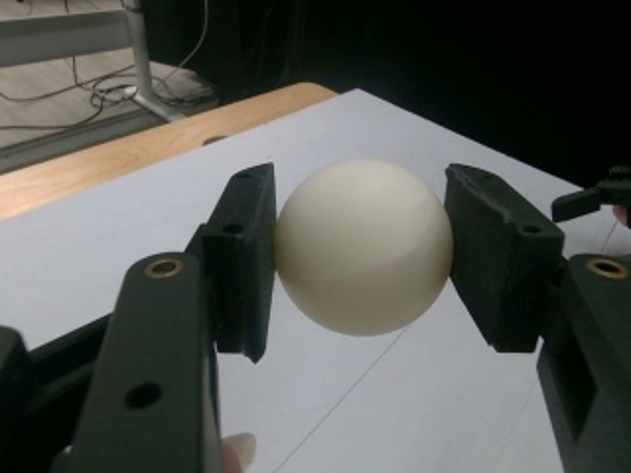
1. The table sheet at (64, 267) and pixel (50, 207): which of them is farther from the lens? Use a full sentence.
In this photo, of the table sheet at (64, 267) and pixel (50, 207), the more distant one is pixel (50, 207).
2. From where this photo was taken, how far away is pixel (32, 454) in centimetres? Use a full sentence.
From the viewpoint of this photo, pixel (32, 454) is 6.3cm away.
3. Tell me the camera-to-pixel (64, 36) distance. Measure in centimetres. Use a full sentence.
Seen from the camera, pixel (64, 36) lies at a depth of 162.3cm.
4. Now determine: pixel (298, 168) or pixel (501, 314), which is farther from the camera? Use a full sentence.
Out of pixel (298, 168) and pixel (501, 314), the one further from the camera is pixel (298, 168).
